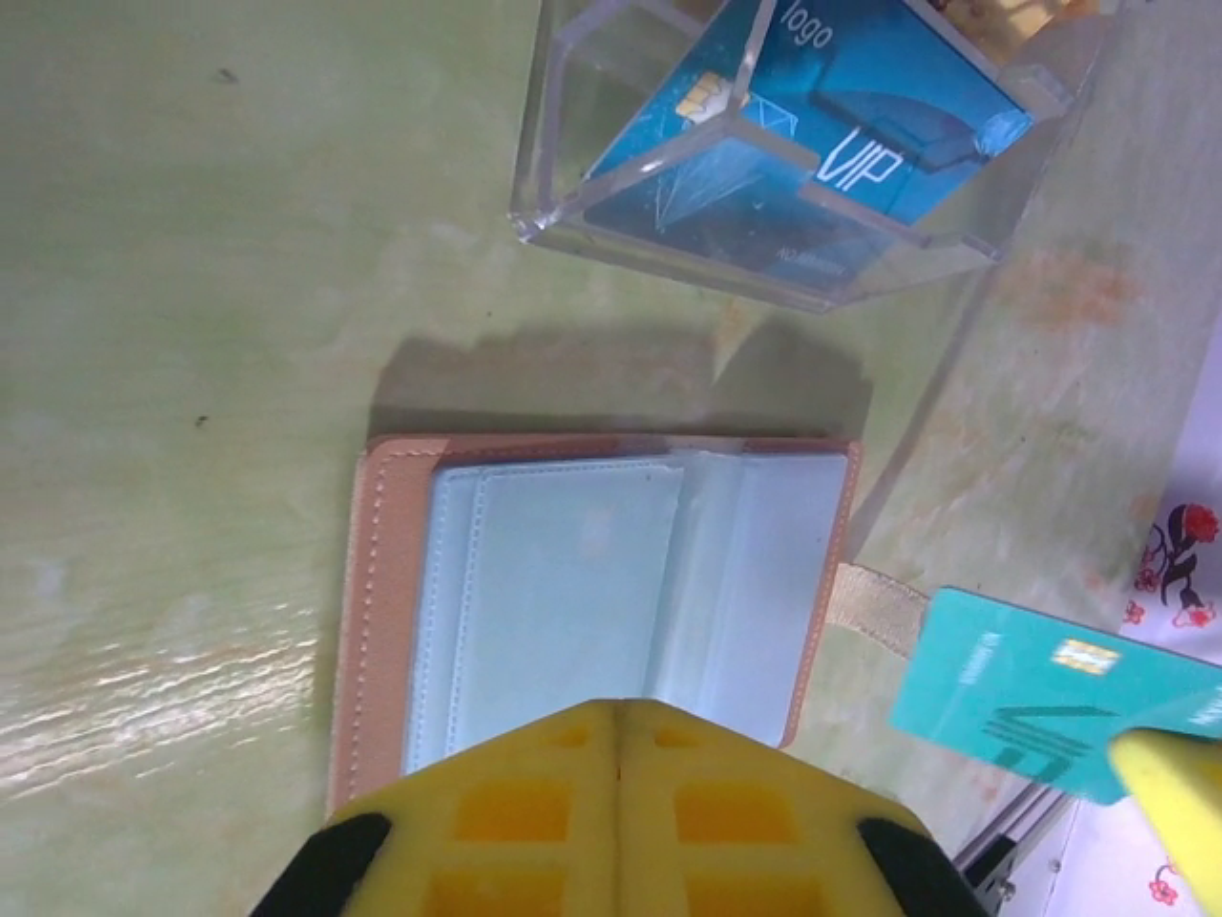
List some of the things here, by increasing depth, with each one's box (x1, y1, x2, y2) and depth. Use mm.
1. clear plastic box: [510, 0, 1111, 311], 137 mm
2. blue VIP card: [586, 0, 1031, 288], 142 mm
3. pink card wallet: [328, 434, 859, 808], 142 mm
4. blue VIP card: [890, 588, 1222, 804], 159 mm

